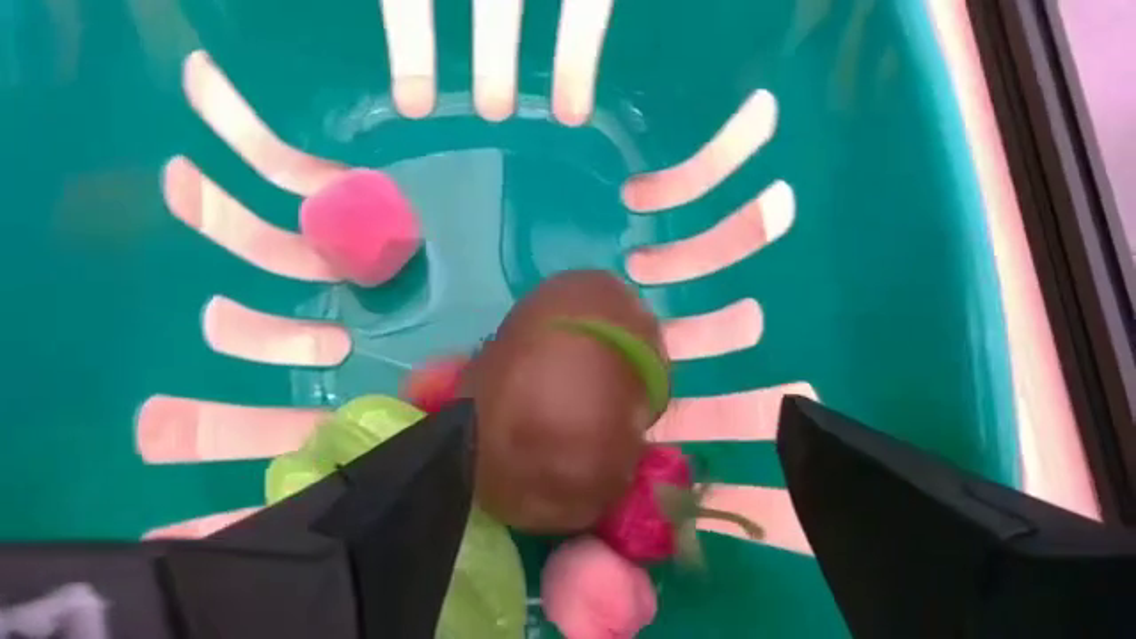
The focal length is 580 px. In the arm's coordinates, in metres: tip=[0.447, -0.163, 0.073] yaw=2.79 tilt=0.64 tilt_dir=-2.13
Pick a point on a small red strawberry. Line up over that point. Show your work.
Small red strawberry: at (648, 526)
Where the gripper would land: (609, 427)
Error right in the image ≈ 0.015 m
Error up in the image ≈ -0.022 m
Image right, in the arm's axes = (cos(yaw), sin(yaw)) = (cos(2.79), sin(2.79)) = (-0.939, 0.344)
Image up, in the arm's axes = (-sin(yaw), cos(yaw)) = (-0.344, -0.939)
Move = error right × image right + error up × image up = 0.015 × (-0.939, 0.344) + (-0.022) × (-0.344, -0.939) = (-0.007, 0.026) m
Goal = tip + move = (0.447, -0.163) + (-0.007, 0.026) = (0.440, -0.137) m
Distance to move = √((-0.007)² + 0.026²) = 0.027 m
Lined up already (within 0.02 m)? 0.027 ≥ 0.02, so no
